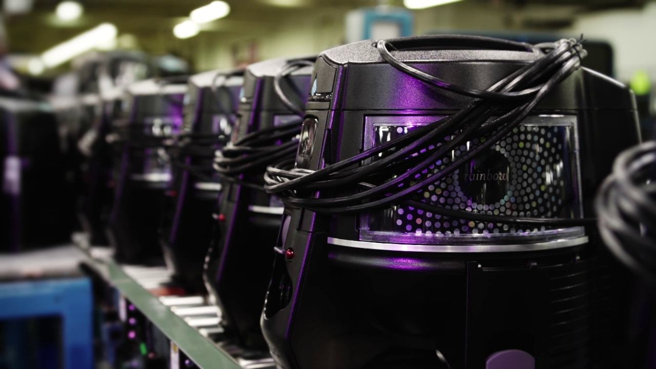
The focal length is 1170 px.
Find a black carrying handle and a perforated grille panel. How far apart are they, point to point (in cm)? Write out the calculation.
Black carrying handle: at (459, 42), depth ≈ 120.5 cm
Perforated grille panel: at (489, 181), depth ≈ 111.0 cm
Difference across the image ≈ 14.4 cm
Depth difference = 120.5 - 111.0 = 9.5 cm
Total distance = √(difference across the image² + depth difference²) = √(14.4² + 9.5²) = 17.3 cm
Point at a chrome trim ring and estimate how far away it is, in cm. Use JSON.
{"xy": [460, 247], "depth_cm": 110.8}
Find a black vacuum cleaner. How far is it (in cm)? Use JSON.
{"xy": [448, 210], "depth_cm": 109.1}
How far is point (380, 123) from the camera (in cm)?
112.5
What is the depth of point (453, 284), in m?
1.119
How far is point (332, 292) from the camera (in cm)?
116.0
